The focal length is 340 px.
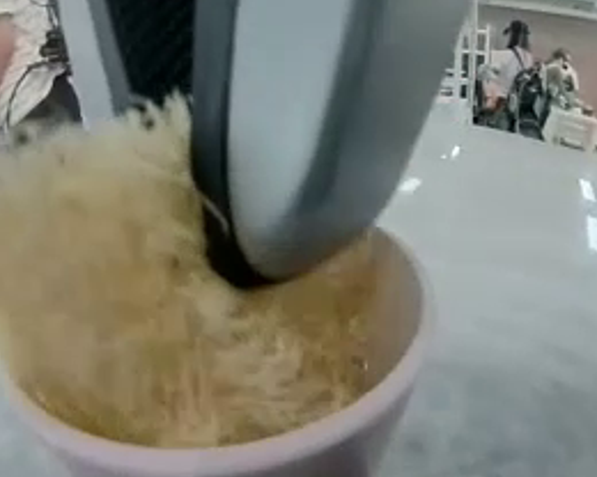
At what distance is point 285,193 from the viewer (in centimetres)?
4.6

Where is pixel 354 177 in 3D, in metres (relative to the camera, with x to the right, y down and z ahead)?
(0.007, -0.008, 0.048)

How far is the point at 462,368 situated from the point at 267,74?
0.16 meters

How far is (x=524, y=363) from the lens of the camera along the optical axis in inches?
6.31

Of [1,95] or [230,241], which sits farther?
[1,95]

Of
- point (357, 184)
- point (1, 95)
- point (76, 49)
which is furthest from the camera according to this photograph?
point (1, 95)

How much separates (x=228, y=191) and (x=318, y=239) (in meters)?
0.01

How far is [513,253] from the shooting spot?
0.26 metres

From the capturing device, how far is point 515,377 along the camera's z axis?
5.99 inches

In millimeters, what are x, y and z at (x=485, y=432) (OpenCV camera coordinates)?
(82, 76, 125)

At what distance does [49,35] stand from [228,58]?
119.1 centimetres

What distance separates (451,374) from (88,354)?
15.8cm

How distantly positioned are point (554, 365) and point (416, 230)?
0.15 m

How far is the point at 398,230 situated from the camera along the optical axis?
28.9cm

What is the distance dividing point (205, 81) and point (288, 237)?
0.03 metres

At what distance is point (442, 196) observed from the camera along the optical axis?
0.36 meters

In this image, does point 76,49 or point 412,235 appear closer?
point 76,49

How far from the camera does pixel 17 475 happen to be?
0.09 meters

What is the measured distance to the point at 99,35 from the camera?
7.0cm

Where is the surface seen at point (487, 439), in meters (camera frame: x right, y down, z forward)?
(0.082, 0.077, 0.122)

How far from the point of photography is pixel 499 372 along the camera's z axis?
0.15 metres

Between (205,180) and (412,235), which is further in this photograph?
(412,235)

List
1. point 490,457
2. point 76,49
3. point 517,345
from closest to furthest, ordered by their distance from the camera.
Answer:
point 76,49 < point 490,457 < point 517,345
